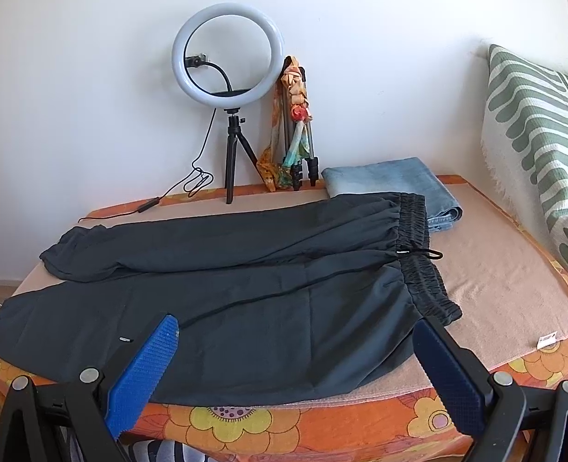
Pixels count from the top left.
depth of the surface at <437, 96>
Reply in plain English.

The surface at <437, 96> has a depth from the camera of 25.0 inches.

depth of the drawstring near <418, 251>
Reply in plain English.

The drawstring near <418, 251> has a depth from the camera of 15.6 inches.

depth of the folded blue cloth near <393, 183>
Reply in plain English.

The folded blue cloth near <393, 183> has a depth from the camera of 23.6 inches.

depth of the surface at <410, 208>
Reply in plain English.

The surface at <410, 208> has a depth from the camera of 18.6 inches.

